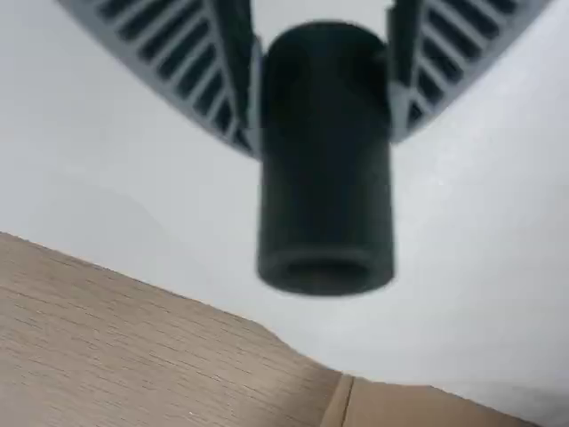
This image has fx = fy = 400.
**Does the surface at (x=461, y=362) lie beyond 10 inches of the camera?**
no

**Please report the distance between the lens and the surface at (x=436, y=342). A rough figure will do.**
approximately 9 inches

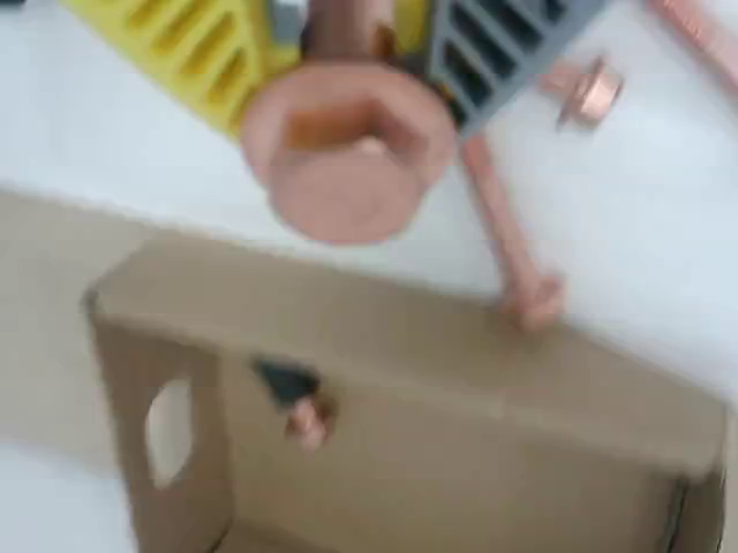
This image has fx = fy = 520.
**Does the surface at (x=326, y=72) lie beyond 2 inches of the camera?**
yes

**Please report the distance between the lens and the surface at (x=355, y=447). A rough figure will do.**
approximately 10 inches

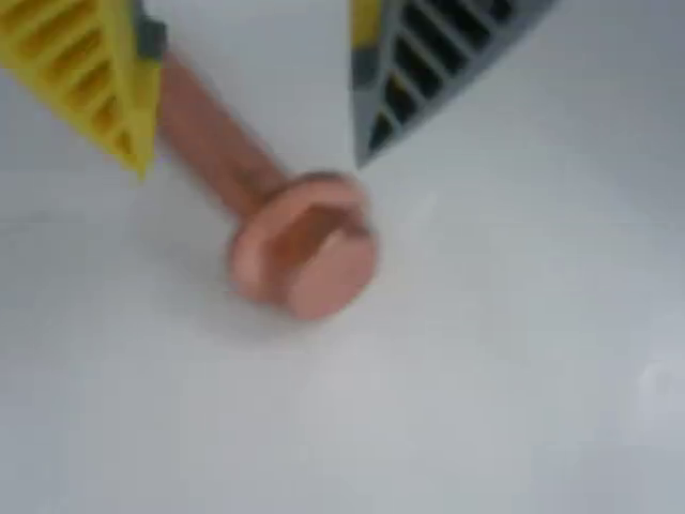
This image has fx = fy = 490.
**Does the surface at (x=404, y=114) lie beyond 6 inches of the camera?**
no

